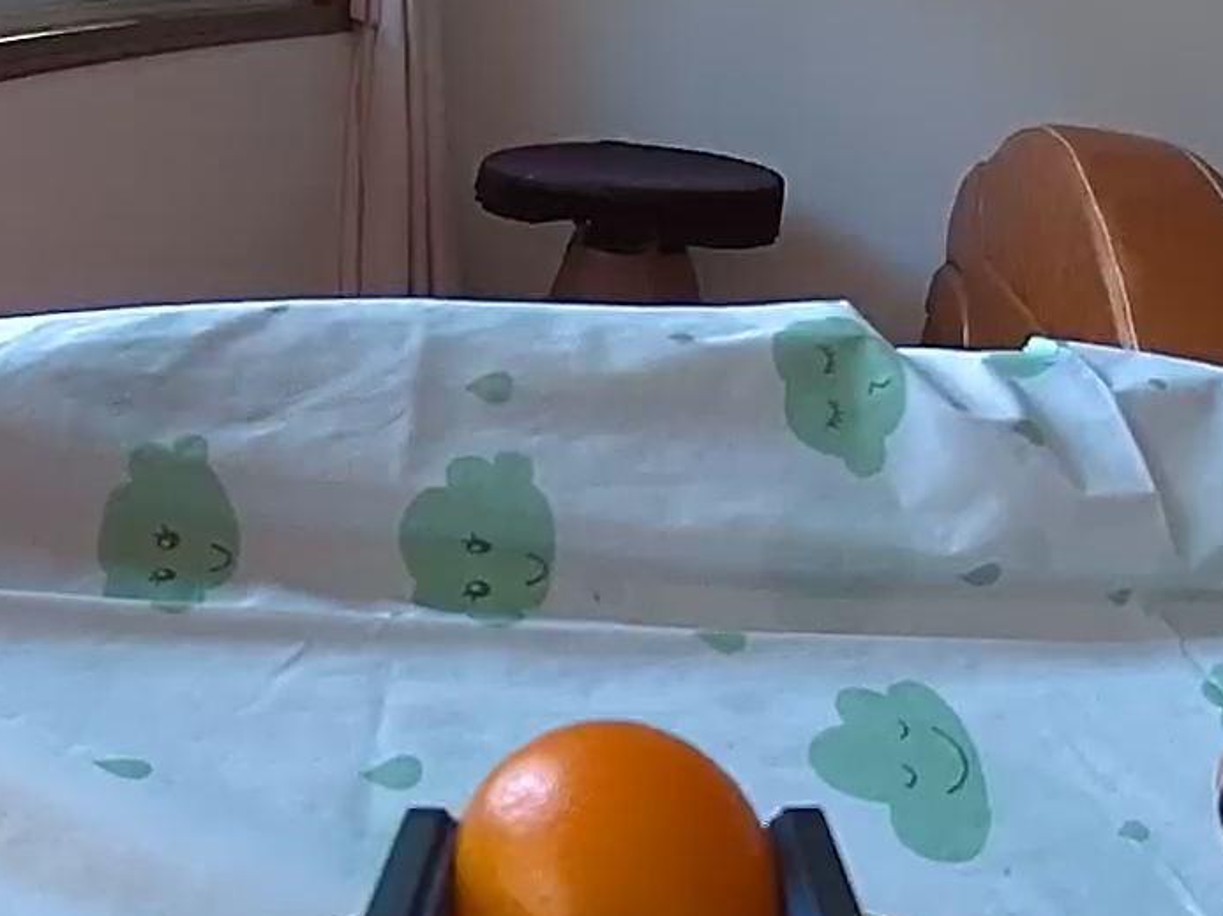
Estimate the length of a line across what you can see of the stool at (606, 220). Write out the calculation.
Physical size ≈ 50.9 cm
Edges: (508, 218), (779, 225)
Size in the image = √((779 − 508)² + (225 − 218)²) = 271 px
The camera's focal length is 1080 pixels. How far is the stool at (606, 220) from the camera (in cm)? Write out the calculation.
Depth = focal length × physical size ÷ size in the image = 1080 × 50.9 ÷ 271 = 202.8 cm
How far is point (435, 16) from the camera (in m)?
2.049
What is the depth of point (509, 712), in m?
0.262
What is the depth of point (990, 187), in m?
1.678
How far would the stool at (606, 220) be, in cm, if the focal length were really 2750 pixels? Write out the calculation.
Depth = focal length × physical size ÷ size in the image = 2750 × 50.9 ÷ 271 = 516.5 cm
